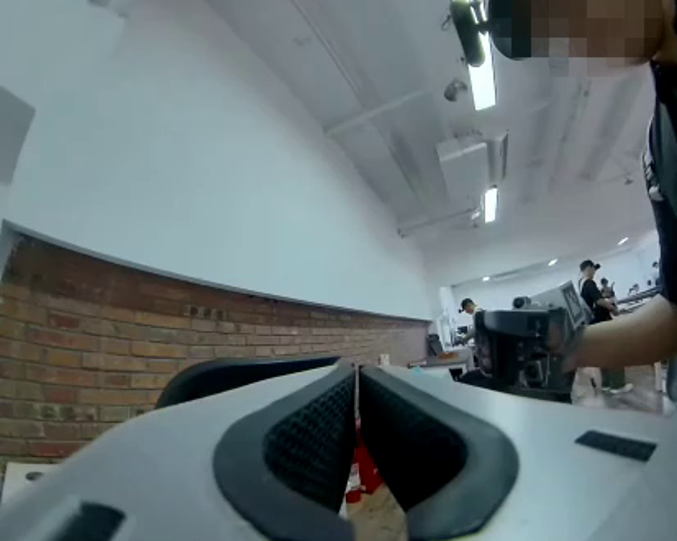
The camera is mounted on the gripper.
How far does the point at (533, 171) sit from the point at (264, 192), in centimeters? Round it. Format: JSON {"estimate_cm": 458}
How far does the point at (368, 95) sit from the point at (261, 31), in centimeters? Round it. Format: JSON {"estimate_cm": 118}
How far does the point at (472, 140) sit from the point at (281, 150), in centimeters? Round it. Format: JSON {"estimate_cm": 196}
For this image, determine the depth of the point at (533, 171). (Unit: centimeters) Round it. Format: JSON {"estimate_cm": 343}
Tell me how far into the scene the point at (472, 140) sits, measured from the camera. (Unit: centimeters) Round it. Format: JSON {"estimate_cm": 215}
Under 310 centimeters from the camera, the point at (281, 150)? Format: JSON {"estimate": true}
